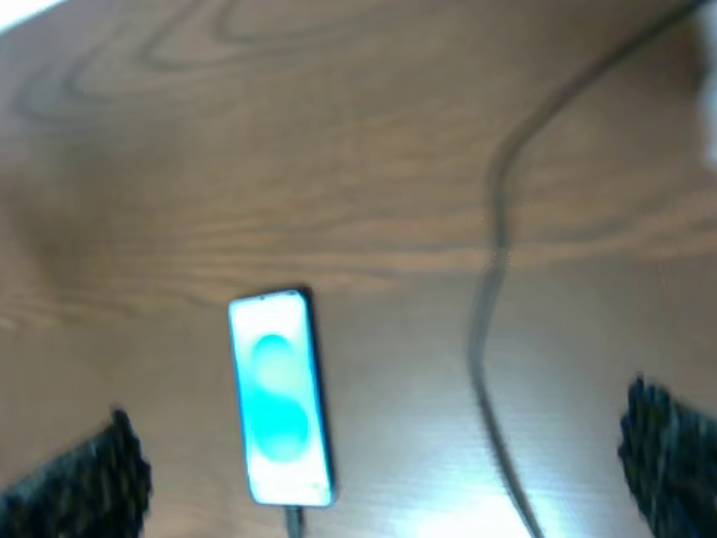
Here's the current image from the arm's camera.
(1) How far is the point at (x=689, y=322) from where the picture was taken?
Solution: I'd estimate 0.274 m.
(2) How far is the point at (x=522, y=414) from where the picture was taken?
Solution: I'd estimate 0.310 m.
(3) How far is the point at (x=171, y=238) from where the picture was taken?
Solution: I'd estimate 0.444 m.
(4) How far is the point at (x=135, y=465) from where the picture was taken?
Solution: I'd estimate 0.095 m.
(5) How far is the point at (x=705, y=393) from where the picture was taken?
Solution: I'd estimate 0.269 m.
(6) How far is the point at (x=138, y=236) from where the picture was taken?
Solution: I'd estimate 0.462 m.
